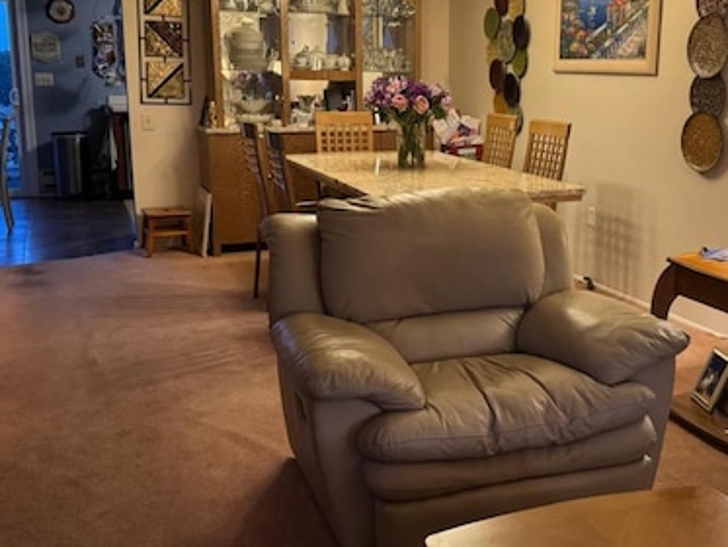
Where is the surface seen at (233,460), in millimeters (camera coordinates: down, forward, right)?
(654, 3044, -455)

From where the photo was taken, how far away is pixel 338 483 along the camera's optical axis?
2238 mm

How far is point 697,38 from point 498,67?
7.12ft

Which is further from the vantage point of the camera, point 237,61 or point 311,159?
point 237,61

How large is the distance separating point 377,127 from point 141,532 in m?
4.28

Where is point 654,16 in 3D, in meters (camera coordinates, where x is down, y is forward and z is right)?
(-1.35, 4.23, 1.53)

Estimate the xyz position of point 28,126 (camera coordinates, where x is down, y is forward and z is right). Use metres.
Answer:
(-1.55, 8.95, -3.48)

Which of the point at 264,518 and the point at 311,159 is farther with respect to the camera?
the point at 311,159

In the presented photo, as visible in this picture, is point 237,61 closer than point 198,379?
No

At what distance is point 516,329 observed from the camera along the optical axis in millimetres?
2730

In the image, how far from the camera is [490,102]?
617cm

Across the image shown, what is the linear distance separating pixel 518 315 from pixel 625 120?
7.57 feet

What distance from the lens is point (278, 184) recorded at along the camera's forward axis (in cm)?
476

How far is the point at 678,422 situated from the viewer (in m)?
3.21

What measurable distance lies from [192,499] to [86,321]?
217 cm

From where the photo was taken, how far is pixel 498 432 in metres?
2.16

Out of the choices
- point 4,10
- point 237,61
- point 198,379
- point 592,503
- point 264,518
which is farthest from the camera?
point 4,10

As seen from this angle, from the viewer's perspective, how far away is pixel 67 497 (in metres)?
2.83

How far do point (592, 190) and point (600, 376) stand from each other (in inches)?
114

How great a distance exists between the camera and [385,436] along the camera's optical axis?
2096 mm

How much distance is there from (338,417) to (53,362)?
232cm

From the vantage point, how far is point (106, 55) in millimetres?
9057

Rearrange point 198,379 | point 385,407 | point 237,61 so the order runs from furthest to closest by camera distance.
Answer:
1. point 237,61
2. point 198,379
3. point 385,407
